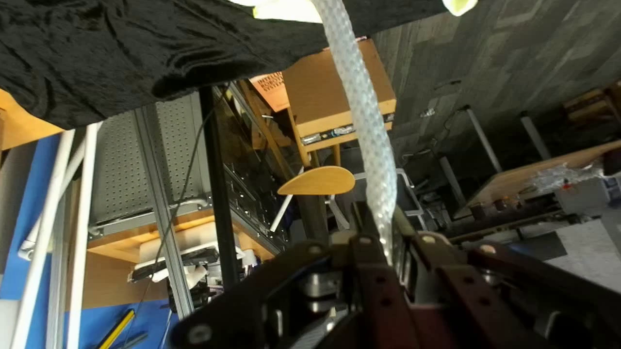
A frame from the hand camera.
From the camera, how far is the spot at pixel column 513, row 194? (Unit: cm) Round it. ~334cm
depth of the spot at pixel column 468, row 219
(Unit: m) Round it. ~5.17m
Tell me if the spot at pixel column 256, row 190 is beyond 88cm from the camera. yes
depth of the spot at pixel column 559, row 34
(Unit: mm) ~2455mm
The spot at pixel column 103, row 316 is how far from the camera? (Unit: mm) ~1636mm
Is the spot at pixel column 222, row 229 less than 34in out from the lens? yes
